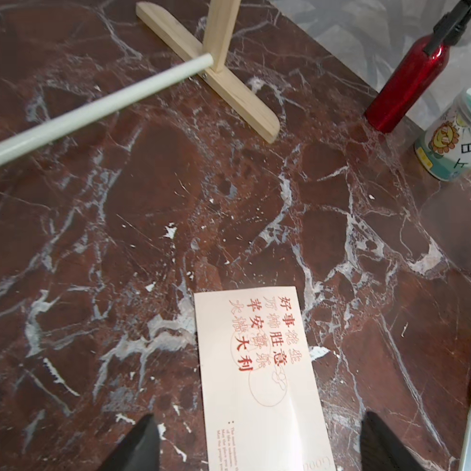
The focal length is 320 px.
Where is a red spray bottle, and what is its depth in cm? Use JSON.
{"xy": [425, 59], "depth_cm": 38.4}
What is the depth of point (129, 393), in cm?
21.7
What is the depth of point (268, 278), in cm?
29.5
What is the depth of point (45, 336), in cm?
21.5
